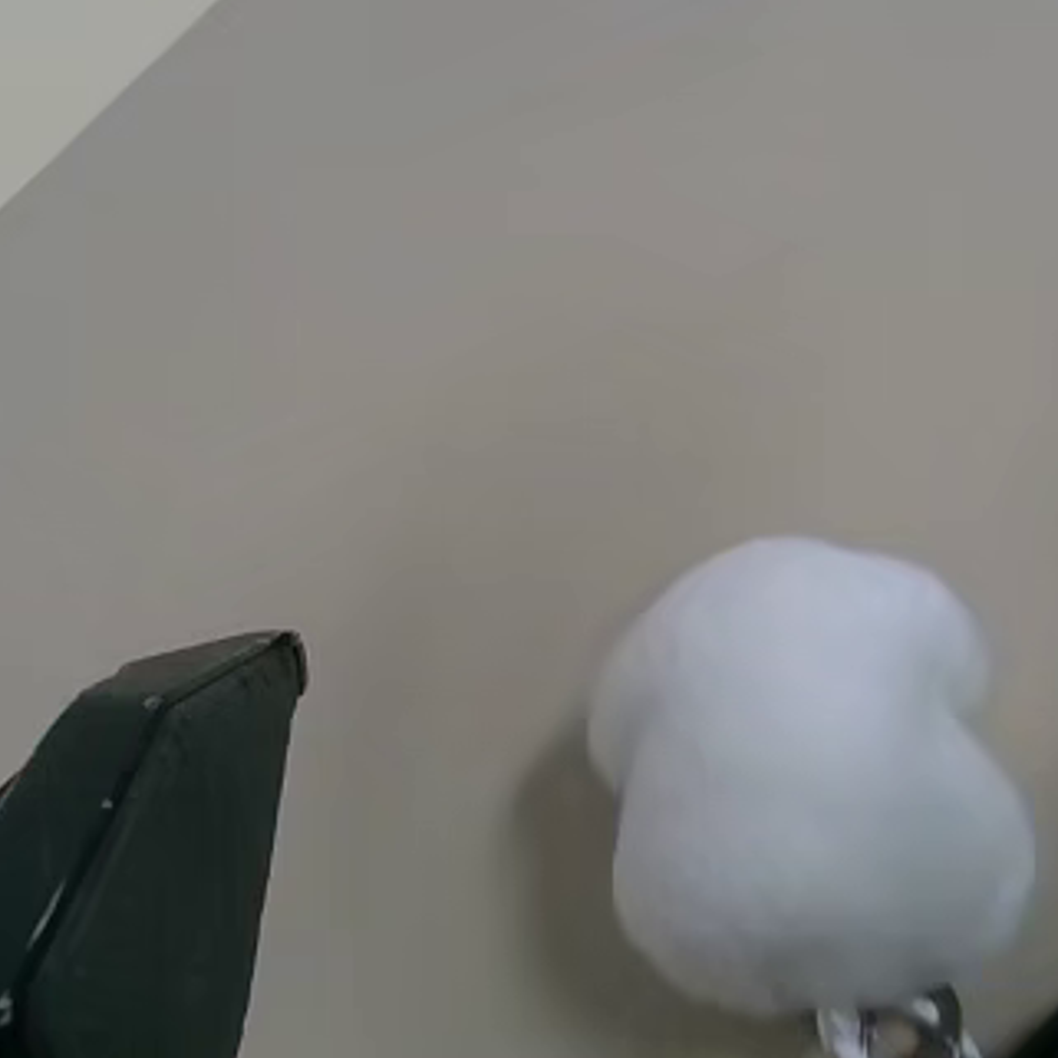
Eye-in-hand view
breadth of the small white fluffy pom-pom charm: 4.9 cm
